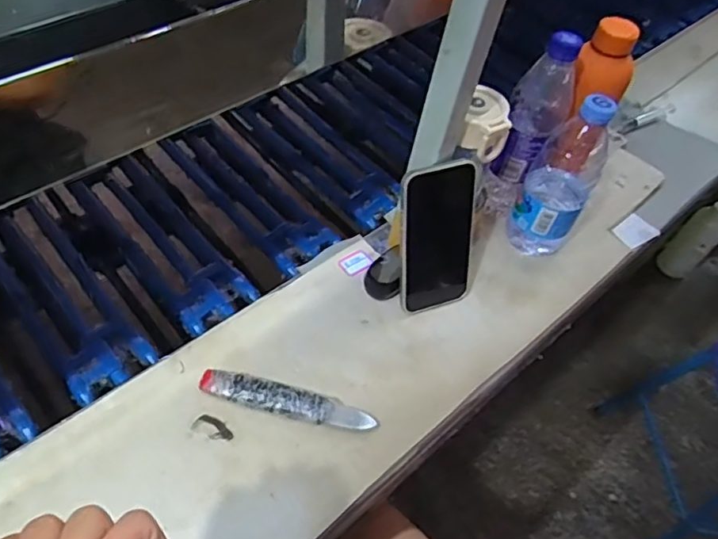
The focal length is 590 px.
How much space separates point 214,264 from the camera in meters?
0.722

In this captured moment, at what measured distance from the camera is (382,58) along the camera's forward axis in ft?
3.475

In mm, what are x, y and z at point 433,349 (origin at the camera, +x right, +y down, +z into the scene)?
(77, 84, 621)

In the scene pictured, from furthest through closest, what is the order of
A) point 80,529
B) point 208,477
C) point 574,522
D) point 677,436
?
point 677,436, point 574,522, point 208,477, point 80,529

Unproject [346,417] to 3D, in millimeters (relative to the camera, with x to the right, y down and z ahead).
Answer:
(-12, 137, 542)

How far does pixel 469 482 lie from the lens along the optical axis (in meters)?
1.263

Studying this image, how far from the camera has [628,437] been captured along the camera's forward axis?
4.514ft

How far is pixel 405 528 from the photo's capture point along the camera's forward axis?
0.670 metres

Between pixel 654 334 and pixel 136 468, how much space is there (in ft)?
4.802

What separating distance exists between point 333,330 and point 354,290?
2.18 inches

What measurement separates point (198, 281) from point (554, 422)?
0.990 m

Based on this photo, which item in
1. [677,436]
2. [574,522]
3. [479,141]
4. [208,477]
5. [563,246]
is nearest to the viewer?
[208,477]

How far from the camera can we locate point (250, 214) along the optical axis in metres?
0.808

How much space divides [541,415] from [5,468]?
1165 mm

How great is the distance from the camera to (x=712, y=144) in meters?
0.921

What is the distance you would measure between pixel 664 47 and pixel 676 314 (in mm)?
727

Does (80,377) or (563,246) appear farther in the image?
(563,246)

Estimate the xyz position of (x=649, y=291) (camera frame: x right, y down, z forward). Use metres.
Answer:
(0.810, 0.062, 1.693)

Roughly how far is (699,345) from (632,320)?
163mm

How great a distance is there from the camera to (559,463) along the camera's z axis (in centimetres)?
132.9

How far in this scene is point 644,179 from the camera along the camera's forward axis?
0.824 m

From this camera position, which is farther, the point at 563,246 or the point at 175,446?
the point at 563,246

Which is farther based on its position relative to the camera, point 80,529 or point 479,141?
point 479,141
